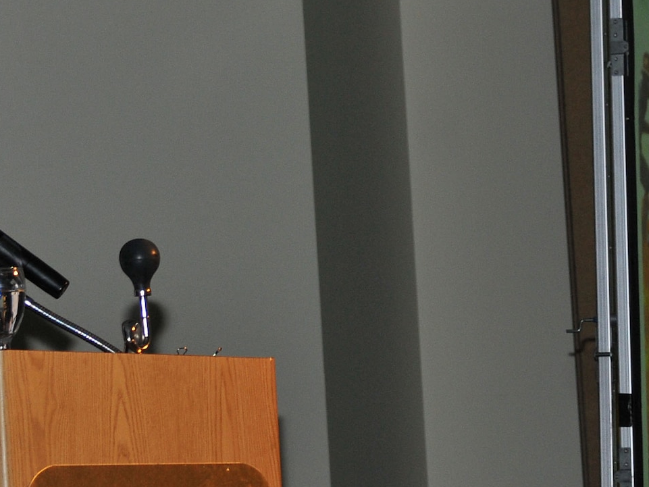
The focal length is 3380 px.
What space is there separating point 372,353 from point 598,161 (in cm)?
510

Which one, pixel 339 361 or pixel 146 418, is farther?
pixel 339 361

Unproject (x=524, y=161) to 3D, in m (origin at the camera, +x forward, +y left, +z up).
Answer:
(10.33, -0.61, 0.25)

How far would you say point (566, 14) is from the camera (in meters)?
9.34

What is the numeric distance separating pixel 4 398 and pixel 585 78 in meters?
5.83

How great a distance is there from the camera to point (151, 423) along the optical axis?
3.90 meters

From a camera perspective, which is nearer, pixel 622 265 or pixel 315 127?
pixel 622 265

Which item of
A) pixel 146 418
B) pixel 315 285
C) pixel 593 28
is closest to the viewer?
pixel 146 418

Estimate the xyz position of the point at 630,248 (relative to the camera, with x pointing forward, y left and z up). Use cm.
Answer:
(473, -43, -1)

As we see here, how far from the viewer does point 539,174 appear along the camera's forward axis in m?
10.3

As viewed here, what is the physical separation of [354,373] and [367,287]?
1.23ft

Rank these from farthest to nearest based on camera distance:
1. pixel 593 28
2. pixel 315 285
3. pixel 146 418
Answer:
pixel 315 285 > pixel 593 28 > pixel 146 418

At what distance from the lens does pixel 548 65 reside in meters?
10.3

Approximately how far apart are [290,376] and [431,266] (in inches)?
57.3

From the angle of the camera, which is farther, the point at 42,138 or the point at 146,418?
the point at 42,138

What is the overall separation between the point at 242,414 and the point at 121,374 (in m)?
0.33

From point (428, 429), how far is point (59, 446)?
22.4 feet

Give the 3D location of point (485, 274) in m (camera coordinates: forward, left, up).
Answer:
(10.38, -0.50, -0.10)

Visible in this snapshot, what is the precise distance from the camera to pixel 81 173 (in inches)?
368

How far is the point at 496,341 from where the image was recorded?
10356mm

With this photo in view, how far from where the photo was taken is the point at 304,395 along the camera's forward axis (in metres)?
9.11

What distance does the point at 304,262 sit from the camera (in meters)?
9.08

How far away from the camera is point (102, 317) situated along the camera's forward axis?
9.36 metres
